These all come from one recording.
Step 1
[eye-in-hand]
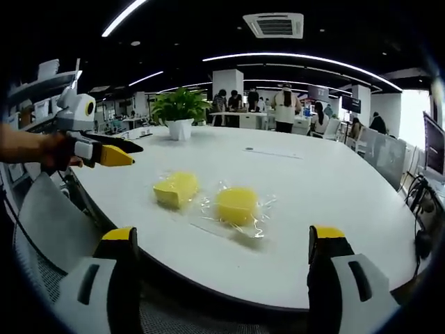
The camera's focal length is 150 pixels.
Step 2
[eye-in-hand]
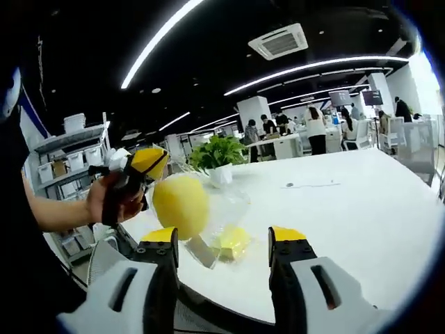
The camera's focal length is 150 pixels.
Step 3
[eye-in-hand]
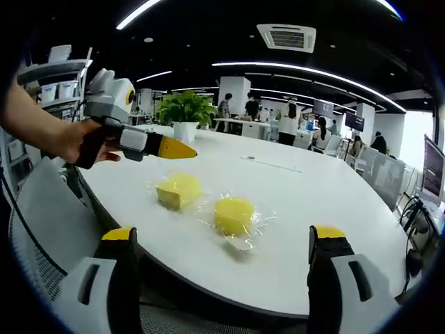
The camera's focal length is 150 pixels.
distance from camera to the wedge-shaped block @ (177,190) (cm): 30.5
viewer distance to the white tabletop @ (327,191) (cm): 42.1
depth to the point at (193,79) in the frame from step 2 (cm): 314.2
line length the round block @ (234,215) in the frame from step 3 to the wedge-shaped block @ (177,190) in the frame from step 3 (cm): 13.5
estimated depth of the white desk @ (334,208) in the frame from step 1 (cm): 26.4
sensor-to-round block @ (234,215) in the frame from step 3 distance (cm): 25.4
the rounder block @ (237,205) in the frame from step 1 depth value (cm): 25.4
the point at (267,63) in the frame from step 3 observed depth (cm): 323.8
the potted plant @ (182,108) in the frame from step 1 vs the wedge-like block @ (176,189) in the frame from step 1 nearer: wedge-like block
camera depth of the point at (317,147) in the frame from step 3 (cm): 235.7
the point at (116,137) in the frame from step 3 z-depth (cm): 14.6
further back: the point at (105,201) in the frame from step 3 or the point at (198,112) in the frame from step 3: point at (198,112) in the frame from step 3
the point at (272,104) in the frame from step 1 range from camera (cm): 261.2
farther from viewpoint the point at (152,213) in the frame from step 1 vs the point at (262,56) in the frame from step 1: point at (262,56) in the frame from step 1
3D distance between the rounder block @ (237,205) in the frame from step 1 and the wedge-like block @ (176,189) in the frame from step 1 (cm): 13.5
